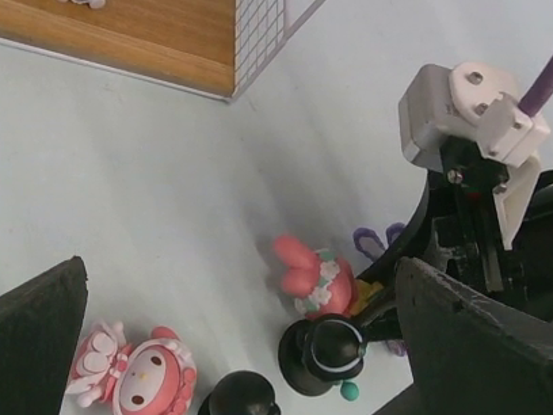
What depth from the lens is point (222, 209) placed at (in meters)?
0.337

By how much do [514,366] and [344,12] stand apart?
0.418 m

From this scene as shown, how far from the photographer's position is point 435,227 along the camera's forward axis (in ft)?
0.868

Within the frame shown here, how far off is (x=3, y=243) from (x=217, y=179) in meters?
0.133

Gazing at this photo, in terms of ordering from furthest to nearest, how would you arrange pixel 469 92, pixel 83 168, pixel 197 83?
pixel 197 83 → pixel 83 168 → pixel 469 92

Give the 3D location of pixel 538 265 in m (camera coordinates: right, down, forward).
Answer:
(0.122, 0.027, 0.253)

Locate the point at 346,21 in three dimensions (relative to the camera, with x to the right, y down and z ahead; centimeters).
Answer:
(5.9, -15.9, 45.5)

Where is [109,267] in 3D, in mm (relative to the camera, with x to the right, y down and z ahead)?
(-93, 33, 288)

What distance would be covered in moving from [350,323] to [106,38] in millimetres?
222

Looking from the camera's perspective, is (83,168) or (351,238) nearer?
(83,168)

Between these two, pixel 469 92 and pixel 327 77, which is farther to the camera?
pixel 327 77

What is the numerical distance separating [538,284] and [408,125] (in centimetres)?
10.3

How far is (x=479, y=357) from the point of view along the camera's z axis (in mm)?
98

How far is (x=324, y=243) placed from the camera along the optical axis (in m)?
0.370

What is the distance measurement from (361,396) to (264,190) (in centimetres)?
14.9

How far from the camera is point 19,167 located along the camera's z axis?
0.279 meters

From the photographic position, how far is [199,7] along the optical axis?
14.21 inches

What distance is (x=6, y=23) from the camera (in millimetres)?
287

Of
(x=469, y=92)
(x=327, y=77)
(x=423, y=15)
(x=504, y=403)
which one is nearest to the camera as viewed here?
(x=504, y=403)

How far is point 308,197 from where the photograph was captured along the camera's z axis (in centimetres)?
37.5

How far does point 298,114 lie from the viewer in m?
0.394

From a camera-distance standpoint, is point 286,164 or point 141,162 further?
point 286,164

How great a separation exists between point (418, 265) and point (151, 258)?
19.7cm
